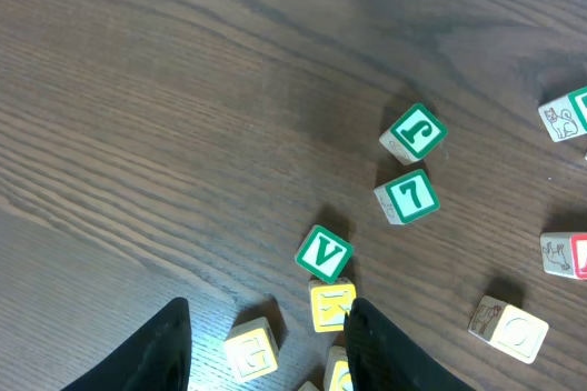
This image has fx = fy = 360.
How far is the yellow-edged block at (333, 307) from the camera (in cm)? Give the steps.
Real size ≈ 3.1 cm
Opposite edges: (332, 284), (335, 329)
Size in pixels = sqrt((335 - 332)^2 + (329 - 284)^2) = 45 px
Depth = focal length * real size / size in pixels = 360 * 3.1 / 45 = 24.8 cm
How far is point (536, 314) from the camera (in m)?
0.265
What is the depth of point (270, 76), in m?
0.292
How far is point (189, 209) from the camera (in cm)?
28.7
